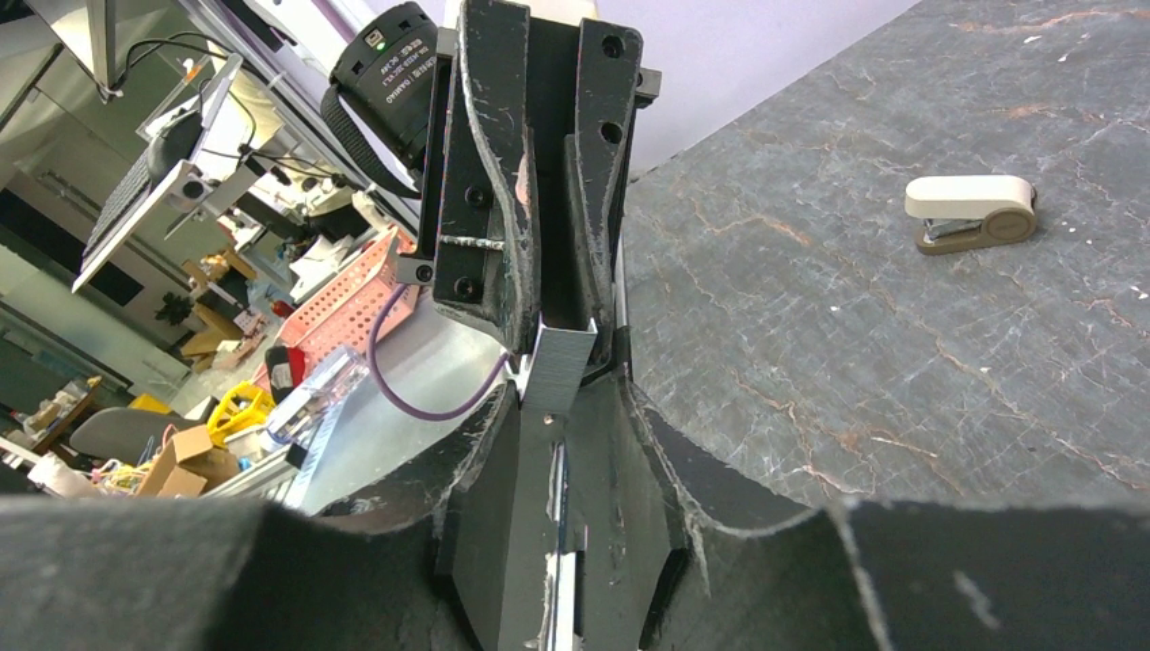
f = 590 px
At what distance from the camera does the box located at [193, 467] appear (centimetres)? Approximately 236.8 centimetres.
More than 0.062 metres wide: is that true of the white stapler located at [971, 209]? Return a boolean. false
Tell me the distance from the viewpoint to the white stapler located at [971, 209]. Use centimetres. Approximately 34.2 centimetres.
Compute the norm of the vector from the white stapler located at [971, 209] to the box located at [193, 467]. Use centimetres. Somewhere around 277.0 centimetres.
